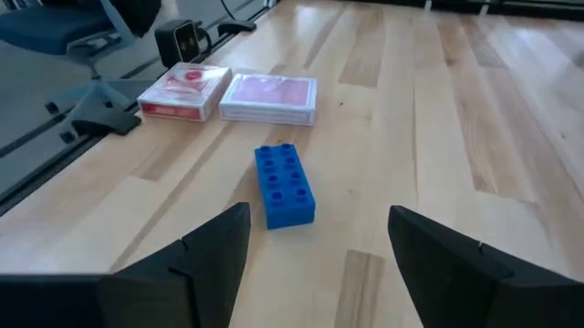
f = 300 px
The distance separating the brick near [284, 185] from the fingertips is 9.4 cm.
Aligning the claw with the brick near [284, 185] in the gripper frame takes 1.6 cm left and 2.8 cm down.
